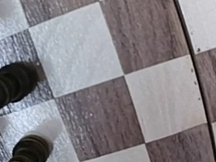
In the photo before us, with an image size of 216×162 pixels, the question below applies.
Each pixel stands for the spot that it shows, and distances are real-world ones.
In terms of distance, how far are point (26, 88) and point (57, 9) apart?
0.033 meters

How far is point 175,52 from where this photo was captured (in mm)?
109

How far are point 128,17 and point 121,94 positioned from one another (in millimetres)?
30

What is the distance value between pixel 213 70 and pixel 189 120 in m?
0.023

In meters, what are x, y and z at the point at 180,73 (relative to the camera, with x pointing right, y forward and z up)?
(0.029, 0.110, 0.003)

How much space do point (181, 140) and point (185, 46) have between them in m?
0.040

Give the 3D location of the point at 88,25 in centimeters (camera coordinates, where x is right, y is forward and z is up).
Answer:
(-0.7, 10.7, 2.2)

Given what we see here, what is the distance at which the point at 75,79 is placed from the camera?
111 mm

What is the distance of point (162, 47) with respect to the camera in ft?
0.356

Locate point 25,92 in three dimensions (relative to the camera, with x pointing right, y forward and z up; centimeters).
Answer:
(-3.2, 10.6, -0.4)

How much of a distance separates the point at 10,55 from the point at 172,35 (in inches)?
2.59

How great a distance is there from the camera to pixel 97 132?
11.5 centimetres

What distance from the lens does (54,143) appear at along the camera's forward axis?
4.58 inches

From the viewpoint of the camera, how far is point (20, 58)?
0.110 meters

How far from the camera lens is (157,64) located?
4.32 inches

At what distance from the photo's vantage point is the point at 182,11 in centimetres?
10.6

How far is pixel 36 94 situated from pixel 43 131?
0.63 inches

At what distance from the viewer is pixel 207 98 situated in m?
0.112
